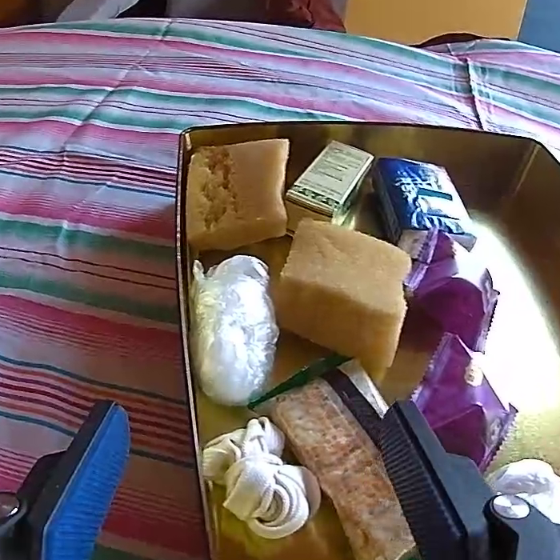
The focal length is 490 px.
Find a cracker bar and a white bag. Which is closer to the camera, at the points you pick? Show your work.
Cracker bar: at (344, 470), depth ≈ 18.4 cm
White bag: at (234, 326), depth ≈ 21.6 cm
Compare the depths: 18.4 < 21.6
Closer to the camera: cracker bar
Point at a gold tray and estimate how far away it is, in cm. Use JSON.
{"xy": [180, 278], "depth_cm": 20.9}
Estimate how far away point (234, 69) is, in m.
0.454
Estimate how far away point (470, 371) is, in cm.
19.9
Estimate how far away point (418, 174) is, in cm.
30.5
